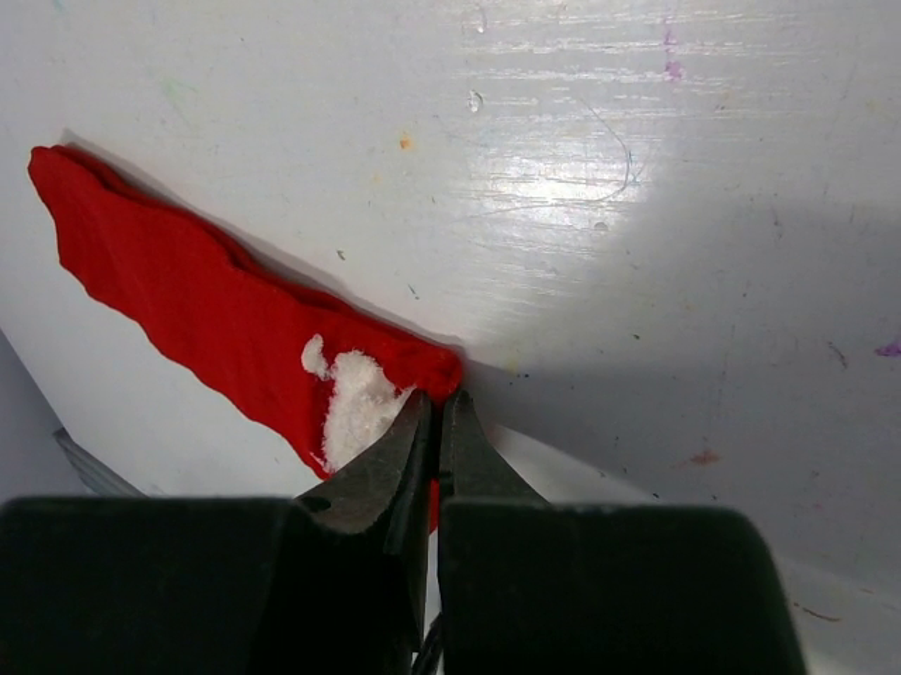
1. The gripper must shift which way to line up with the red fabric sock, left or right?
In this image, the red fabric sock sits on the gripper's left.
2. 90 mm forward along the gripper axis — would that still leave it short of the red fabric sock? (yes/no)
no
